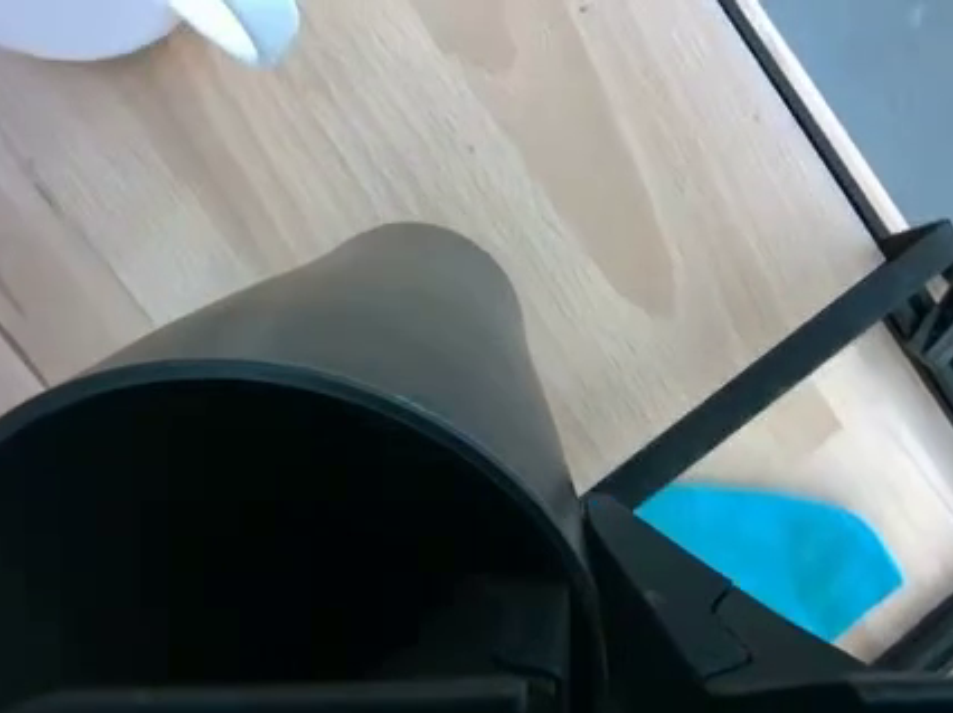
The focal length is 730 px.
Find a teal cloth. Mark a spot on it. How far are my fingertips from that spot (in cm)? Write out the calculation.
Where the fingertips would meet: pixel (593, 527), depth ~ 10.9 cm
Teal cloth: pixel (797, 550), depth ~ 38.6 cm
Forward = object depth - fingertip depth = 38.6 - 10.9 = 27.7 cm
Right of the fingertips ~ 13.5 cm
Down from the fingertips ~ 6.0 cm
Straight-line distance = sqrt(forward**2 + right**2 + down**2) = sqrt(27.7**2 + 13.5**2 + 6.0**2) = 31.4 cm
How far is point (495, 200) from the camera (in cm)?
22.1
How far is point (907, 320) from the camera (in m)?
0.387
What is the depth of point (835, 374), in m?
0.393
